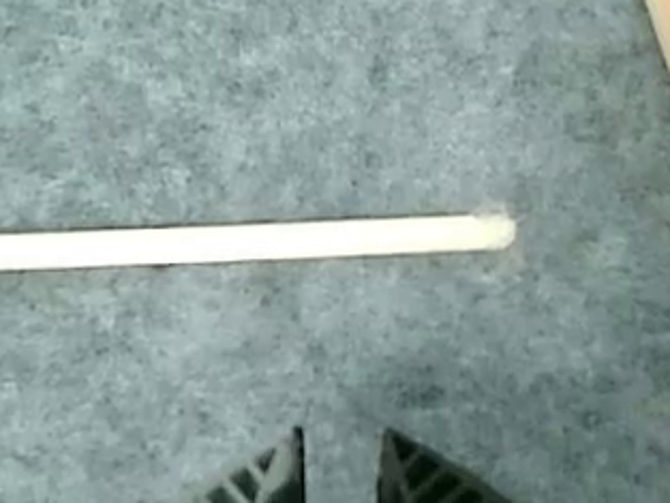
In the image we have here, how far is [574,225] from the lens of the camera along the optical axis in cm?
18.0

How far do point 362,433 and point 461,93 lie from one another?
0.221 feet

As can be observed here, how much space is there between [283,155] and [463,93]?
36 millimetres

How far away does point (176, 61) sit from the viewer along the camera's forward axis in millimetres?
190

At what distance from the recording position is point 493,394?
176 mm

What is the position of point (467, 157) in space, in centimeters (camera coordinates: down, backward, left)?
(-1.8, -18.4, -2.5)

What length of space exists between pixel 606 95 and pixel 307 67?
0.189 ft

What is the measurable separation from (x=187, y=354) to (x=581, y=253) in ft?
0.249

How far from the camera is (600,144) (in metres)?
0.182

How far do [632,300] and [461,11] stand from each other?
0.211 ft

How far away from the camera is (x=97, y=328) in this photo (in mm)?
183

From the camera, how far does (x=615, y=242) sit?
0.179 m

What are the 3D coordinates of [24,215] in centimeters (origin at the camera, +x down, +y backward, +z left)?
(-0.7, -18.7, 5.8)

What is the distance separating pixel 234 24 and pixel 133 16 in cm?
1.9

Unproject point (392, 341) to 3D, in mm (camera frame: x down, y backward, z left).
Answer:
(17, -178, -11)

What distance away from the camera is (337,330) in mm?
179

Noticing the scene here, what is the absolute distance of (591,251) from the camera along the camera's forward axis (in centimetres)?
17.9

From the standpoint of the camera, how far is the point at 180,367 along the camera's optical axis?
0.180 meters
